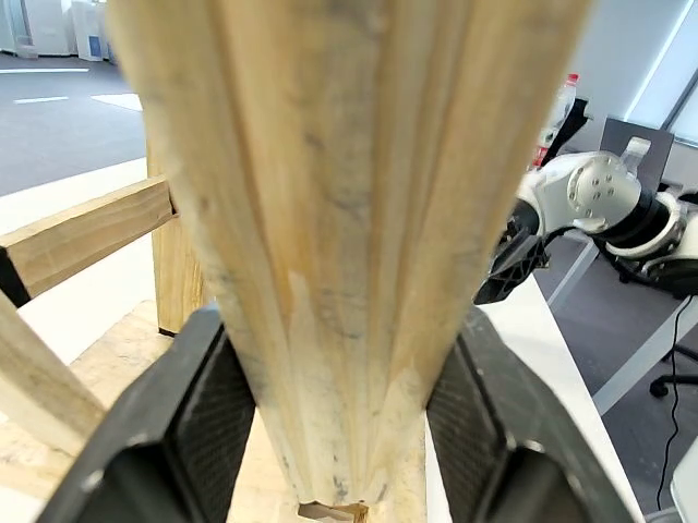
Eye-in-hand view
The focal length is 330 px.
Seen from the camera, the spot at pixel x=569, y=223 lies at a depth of thirty-one centimetres.
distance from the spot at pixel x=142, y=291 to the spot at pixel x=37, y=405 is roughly twenty-one centimetres
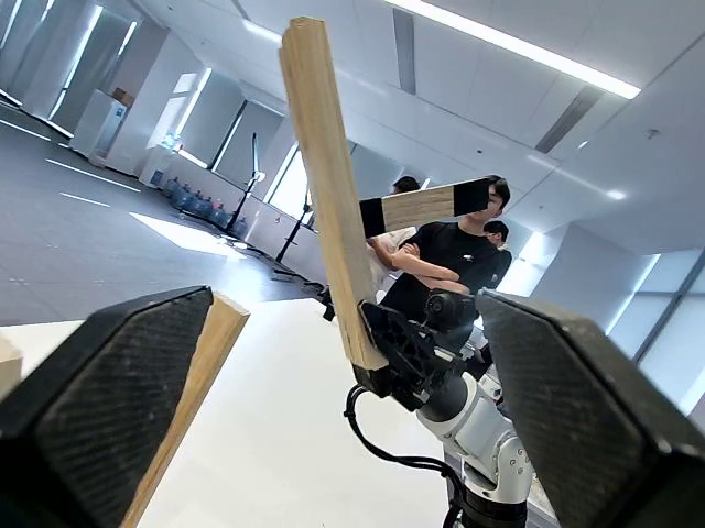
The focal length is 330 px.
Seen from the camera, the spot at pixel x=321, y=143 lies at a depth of twenty-three centimetres.
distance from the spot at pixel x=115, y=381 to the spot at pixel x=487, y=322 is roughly eight centimetres
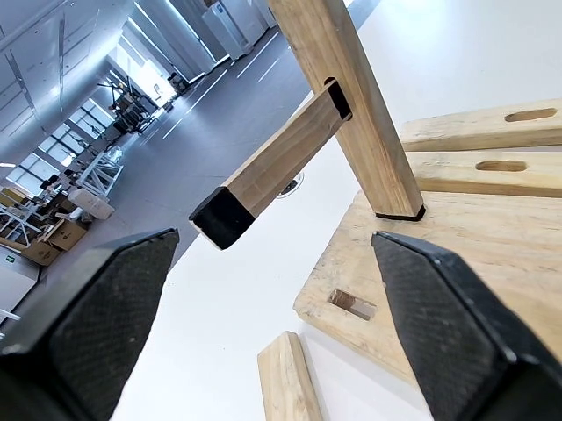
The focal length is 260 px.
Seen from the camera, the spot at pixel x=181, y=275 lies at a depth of forty-three centimetres.
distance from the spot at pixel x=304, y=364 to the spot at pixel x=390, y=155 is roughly eighteen centimetres
